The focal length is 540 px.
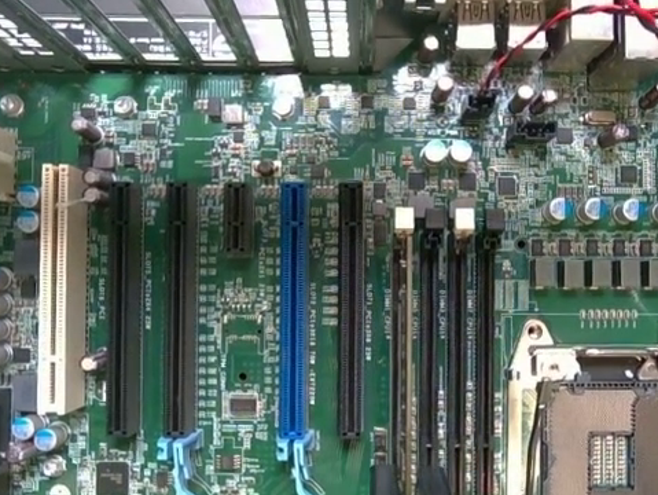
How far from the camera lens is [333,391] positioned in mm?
197

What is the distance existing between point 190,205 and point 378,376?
93 millimetres

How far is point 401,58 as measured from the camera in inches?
8.09

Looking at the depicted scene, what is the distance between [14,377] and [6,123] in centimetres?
9.4

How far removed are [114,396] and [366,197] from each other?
11.6 cm

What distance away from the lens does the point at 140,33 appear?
7.44 inches

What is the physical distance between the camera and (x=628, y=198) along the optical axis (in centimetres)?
19.6

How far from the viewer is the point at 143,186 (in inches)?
8.16

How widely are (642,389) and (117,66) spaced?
22.9 cm

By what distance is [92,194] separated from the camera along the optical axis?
197 millimetres

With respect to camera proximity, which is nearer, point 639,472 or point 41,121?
point 639,472

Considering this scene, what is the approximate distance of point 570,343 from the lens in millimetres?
193

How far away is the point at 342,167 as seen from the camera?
0.204m

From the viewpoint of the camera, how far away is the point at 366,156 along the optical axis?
0.204 metres

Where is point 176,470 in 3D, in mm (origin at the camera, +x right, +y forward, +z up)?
(-52, 183, -76)

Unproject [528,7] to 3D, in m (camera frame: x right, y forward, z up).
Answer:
(0.069, 0.188, 0.084)

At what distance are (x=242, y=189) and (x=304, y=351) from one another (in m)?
0.062

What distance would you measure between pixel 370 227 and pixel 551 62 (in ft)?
0.293

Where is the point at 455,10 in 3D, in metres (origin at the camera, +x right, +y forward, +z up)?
(0.044, 0.190, 0.083)
